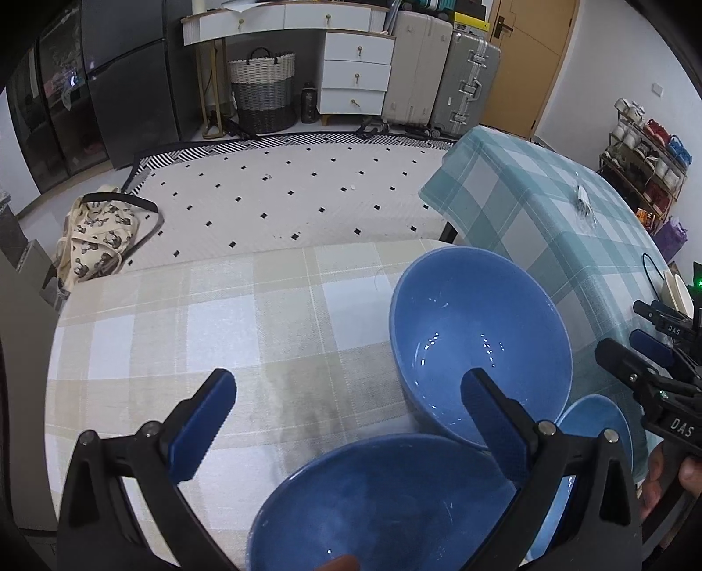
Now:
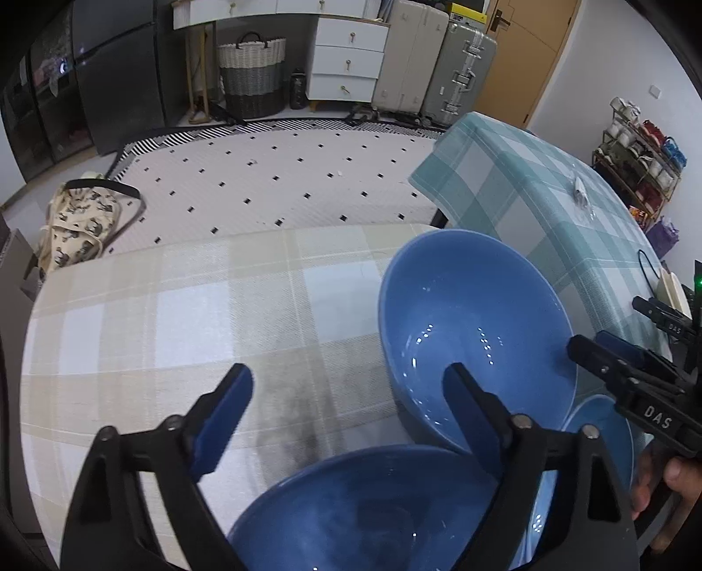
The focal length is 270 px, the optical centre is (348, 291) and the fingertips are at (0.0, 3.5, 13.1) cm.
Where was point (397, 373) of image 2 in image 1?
[407, 376]
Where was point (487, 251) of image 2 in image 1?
[490, 266]
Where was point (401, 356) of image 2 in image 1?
[412, 361]
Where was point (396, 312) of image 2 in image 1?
[406, 322]
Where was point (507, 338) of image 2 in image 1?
[509, 344]
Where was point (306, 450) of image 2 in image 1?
[325, 445]
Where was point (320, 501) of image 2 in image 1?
[334, 489]
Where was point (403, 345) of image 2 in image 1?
[413, 351]
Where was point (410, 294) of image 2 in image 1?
[419, 305]
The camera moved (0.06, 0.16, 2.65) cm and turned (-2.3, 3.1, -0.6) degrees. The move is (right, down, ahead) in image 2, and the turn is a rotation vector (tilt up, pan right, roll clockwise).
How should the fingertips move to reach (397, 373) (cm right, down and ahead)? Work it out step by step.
In image 1: (407, 376)
Lens distortion: too large to triangulate
Depth by eye ≈ 12.7 cm
Right of the camera ≈ 2.4 cm
Down from the camera ≈ 4.0 cm
From the fingertips = (right, down, depth) − fingertips = (2.4, 4.0, 12.7) − (0.0, 3.5, 13.1) = (2.4, 0.5, -0.4) cm
Between the fingers? maybe
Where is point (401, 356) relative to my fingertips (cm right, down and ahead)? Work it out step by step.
In image 1: (412, 361)
Lens distortion: small
Corrected for the turn = (412, 361) rotated by (2.3, -3.1, 0.6) degrees = (396, 349)
Disparity in y = 349 − 356 = -7 px, too small to triangulate
Depth by eye ≈ 19.2 cm
Right of the camera ≈ 3.9 cm
Down from the camera ≈ 4.8 cm
From the fingertips = (right, down, depth) − fingertips = (3.9, 4.8, 19.2) − (0.0, 3.5, 13.1) = (3.9, 1.3, 6.1) cm
Between the fingers? no
